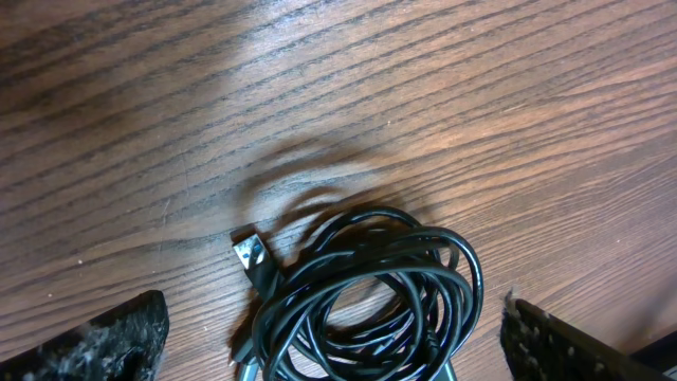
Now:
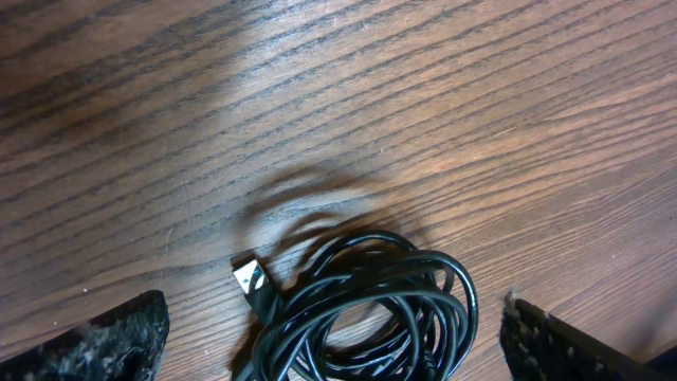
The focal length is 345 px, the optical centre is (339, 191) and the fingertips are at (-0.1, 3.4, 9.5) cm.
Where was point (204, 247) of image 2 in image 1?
[203, 220]
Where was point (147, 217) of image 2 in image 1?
[144, 187]
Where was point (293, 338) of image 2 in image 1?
[294, 314]
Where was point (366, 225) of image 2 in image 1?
[370, 202]
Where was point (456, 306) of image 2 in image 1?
[461, 283]
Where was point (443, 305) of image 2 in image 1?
[448, 282]
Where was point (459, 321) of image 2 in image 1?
[464, 299]
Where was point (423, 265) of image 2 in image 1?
[428, 241]
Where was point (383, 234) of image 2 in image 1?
[388, 211]
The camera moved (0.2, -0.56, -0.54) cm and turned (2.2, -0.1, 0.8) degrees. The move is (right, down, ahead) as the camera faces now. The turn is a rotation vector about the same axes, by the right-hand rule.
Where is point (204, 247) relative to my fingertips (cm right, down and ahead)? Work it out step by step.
Same point in image 1: (203, 220)
Lens distortion: small
With the camera's turn undone = (203, 220) rotated by (-2.2, 0.1, -0.8) degrees = (204, 235)
Shift in y = 235 - 247 = -12 px
Pixels from centre = 235 - 191 = 44 px
Depth = (focal length * move down - pixels from centre * move ahead) / shift = (345 * (-0.56) - 44 * (-0.54)) / (-12) = (-193.2 - (-23.76)) / (-12) = -169.44 / (-12) = 14.1 cm
Right of the camera = (x - centre x) * depth / focal length = (204 - 339) * 14.1 / 345 = -5.5 cm
Down from the camera = (y - centre y) * depth / focal length = (247 - 191) * 14.1 / 345 = 2.3 cm
From the fingertips = (right, down, depth) - fingertips = (-5.5, 2.3, 14.1) - (-0.1, 3.4, 9.5) = (-5.4, -1.1, 4.6) cm
Is that point where the fingertips would close? no
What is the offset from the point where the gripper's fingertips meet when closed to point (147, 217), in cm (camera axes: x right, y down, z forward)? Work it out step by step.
Same point in image 1: (144, 187)
Lens distortion: small
With the camera's turn undone = (144, 187) rotated by (-2.2, 0.1, -0.8) degrees = (145, 203)
Shift in y = 203 - 217 = -14 px
Pixels from centre = 203 - 191 = 12 px
Depth = (focal length * move down - pixels from centre * move ahead) / shift = (345 * (-0.56) - 12 * (-0.54)) / (-14) = (-193.2 - (-6.48)) / (-14) = -186.72 / (-14) = 13.3 cm
Right of the camera = (x - centre x) * depth / focal length = (147 - 339) * 13.3 / 345 = -7.4 cm
Down from the camera = (y - centre y) * depth / focal length = (217 - 191) * 13.3 / 345 = 1.0 cm
From the fingertips = (right, down, depth) - fingertips = (-7.4, 1.0, 13.3) - (-0.1, 3.4, 9.5) = (-7.3, -2.4, 3.8) cm
Is that point where the fingertips would close? no
